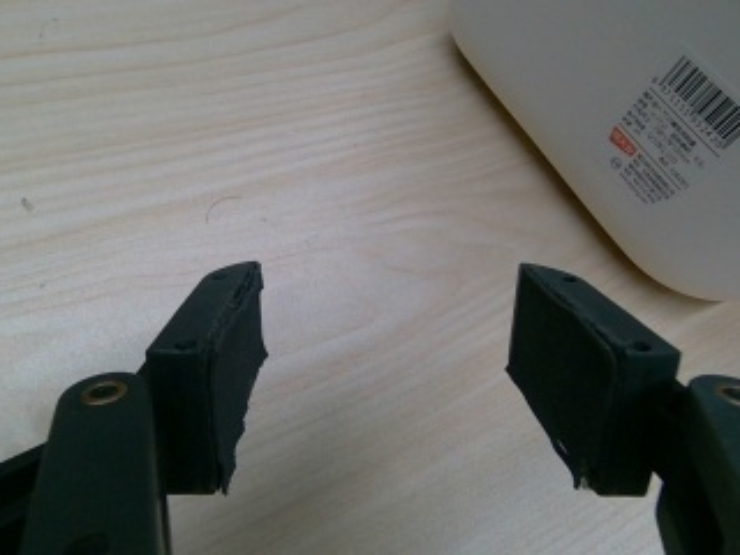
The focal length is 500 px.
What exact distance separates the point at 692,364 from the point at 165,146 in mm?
185

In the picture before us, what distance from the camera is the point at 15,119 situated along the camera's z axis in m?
0.158

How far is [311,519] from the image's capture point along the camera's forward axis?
0.118 meters

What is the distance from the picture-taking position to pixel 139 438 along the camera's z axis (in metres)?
0.055

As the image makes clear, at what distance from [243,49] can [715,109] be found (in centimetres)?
16.0

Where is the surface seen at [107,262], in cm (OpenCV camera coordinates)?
(-7.5, -0.4, 14.0)

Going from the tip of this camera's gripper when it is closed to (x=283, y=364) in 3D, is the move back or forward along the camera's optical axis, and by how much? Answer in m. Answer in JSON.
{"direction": "forward", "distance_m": 0.022}

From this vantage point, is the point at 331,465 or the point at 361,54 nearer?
the point at 331,465

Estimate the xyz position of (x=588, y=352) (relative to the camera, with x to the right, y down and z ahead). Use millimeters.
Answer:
(33, 11, 78)

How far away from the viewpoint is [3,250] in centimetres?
13.6

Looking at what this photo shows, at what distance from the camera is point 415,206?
173 millimetres

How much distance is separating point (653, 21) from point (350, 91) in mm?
103

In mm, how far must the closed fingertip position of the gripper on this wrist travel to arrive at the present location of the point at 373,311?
36

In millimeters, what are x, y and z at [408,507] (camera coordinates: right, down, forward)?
(9, 57, 124)

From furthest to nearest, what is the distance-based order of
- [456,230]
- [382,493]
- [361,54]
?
1. [361,54]
2. [456,230]
3. [382,493]

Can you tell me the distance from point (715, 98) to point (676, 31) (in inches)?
0.77

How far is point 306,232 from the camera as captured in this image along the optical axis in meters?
0.159

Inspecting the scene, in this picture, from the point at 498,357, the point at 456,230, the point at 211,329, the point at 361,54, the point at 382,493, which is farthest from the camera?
the point at 361,54

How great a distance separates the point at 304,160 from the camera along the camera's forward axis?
17.3 cm

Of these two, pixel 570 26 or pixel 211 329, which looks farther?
pixel 570 26

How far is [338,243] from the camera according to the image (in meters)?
0.159

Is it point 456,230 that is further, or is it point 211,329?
point 456,230

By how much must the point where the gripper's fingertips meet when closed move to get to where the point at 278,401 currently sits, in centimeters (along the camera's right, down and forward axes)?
(-2.8, 2.5, 1.6)

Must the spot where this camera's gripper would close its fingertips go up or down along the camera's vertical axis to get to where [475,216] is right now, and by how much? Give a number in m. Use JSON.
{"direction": "up", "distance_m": 0.029}

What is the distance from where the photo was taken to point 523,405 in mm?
144

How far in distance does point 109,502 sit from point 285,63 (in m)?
0.184

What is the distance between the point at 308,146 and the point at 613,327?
0.417 feet
